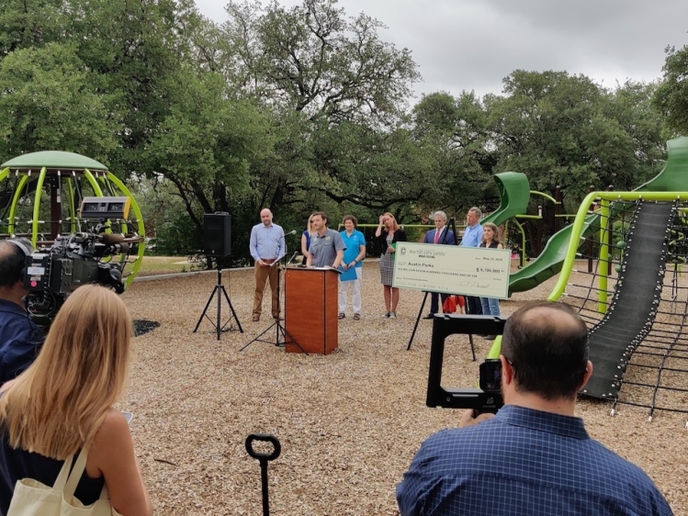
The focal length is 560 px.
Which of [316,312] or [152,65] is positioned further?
[152,65]

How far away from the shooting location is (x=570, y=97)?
23.7 m

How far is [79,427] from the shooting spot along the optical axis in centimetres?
122

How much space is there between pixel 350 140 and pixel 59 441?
55.0 feet

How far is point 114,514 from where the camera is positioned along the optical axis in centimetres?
129

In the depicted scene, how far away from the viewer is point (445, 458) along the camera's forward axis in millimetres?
1070

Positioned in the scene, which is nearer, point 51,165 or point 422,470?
point 422,470

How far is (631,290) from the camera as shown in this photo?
5.66 m

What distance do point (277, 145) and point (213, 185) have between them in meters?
2.37

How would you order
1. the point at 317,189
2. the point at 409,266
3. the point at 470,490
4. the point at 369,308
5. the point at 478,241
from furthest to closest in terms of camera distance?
the point at 317,189, the point at 369,308, the point at 478,241, the point at 409,266, the point at 470,490

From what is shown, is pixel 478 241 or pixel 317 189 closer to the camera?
pixel 478 241

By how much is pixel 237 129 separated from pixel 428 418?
9.70 m

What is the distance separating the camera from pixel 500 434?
1053mm

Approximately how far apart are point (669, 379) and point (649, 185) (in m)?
3.43

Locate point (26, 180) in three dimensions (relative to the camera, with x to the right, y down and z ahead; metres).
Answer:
(-5.21, -1.27, 9.04)

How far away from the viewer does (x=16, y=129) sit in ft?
31.8

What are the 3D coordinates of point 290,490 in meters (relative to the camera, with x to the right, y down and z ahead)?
(-0.29, 1.27, 3.06)

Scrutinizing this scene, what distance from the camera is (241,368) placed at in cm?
548

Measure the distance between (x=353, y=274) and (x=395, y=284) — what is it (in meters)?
1.92

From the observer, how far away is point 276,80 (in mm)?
18637

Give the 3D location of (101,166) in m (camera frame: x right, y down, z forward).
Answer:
(-3.52, -1.33, 8.05)

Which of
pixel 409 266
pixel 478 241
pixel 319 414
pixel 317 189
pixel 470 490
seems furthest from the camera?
pixel 317 189

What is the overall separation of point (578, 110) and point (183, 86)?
55.1 feet
